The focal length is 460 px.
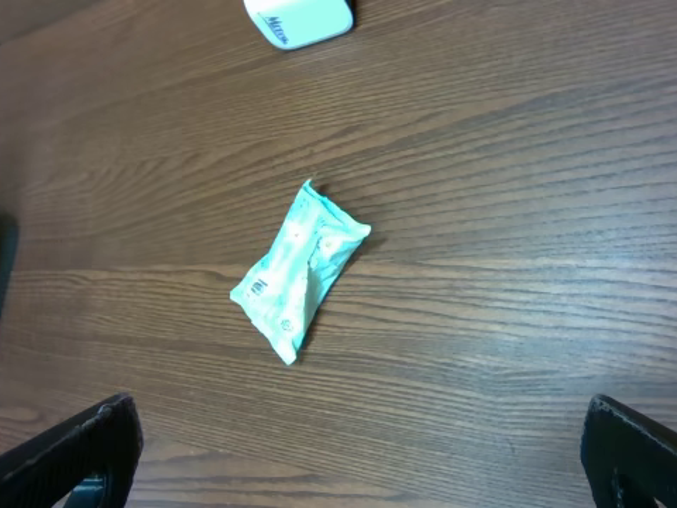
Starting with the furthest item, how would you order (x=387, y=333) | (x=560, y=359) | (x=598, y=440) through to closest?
(x=387, y=333) → (x=560, y=359) → (x=598, y=440)

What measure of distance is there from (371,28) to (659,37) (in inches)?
8.81

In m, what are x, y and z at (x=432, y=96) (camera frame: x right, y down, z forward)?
(0.076, -0.126, 0.363)

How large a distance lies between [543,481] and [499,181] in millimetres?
199

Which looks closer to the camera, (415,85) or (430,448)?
(430,448)

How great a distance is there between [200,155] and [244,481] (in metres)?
0.313

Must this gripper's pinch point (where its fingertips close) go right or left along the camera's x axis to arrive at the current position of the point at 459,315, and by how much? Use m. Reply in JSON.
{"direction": "right", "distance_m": 0.081}

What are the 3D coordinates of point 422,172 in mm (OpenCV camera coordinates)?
(66, -63, 354)

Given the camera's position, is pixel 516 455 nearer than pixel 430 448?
Yes

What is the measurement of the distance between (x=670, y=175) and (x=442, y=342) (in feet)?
0.589

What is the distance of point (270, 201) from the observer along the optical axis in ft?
1.387

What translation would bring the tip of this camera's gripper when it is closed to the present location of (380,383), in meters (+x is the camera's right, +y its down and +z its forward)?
(0.027, 0.061, 0.243)

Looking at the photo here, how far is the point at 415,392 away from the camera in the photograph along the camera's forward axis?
32.4 cm

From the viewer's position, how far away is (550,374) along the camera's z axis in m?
0.284

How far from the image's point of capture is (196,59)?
51.6 centimetres

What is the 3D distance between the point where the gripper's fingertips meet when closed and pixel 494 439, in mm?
237

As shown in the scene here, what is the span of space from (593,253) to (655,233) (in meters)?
0.037

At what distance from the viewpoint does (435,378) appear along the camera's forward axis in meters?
0.319

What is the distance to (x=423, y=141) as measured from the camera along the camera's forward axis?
35.9 centimetres

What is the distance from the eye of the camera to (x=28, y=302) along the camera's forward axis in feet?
1.899

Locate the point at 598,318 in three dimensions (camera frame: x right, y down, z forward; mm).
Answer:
(162, 40, 277)

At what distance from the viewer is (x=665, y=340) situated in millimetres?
258

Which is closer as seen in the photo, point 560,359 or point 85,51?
point 560,359

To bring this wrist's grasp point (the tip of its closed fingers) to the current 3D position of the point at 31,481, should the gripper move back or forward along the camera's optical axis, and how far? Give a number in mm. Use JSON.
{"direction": "back", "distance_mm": 27}

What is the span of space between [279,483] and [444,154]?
0.287 m

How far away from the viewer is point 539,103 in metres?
0.320

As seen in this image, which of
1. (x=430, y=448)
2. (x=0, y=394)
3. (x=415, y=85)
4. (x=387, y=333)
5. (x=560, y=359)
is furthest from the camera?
(x=0, y=394)
